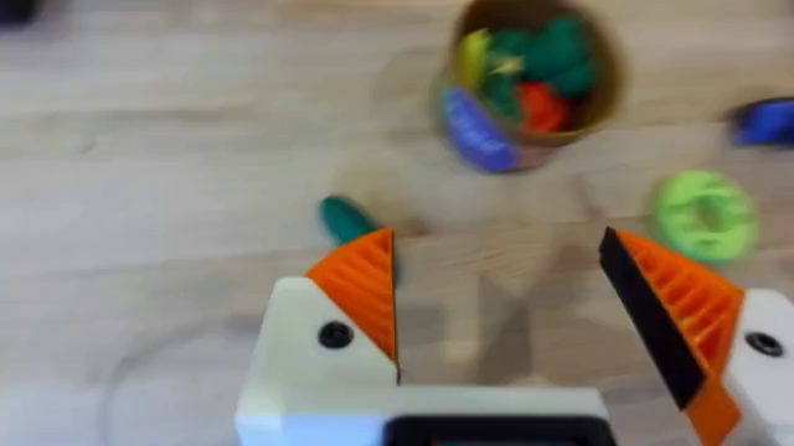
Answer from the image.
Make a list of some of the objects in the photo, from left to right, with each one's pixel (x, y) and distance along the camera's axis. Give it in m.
1. dark green object: [340, 216], 0.361 m
2. yellow object: [472, 48], 0.356 m
3. dark green object: [499, 91], 0.363 m
4. dark green object: [503, 42], 0.378 m
5. yellow object: [508, 65], 0.369 m
6. brown round container: [532, 149], 0.355 m
7. red object: [544, 110], 0.375 m
8. dark green object: [560, 46], 0.360 m
9. dark green object: [578, 79], 0.367 m
10. lime green ring: [706, 218], 0.433 m
11. blue and black object: [766, 122], 0.450 m

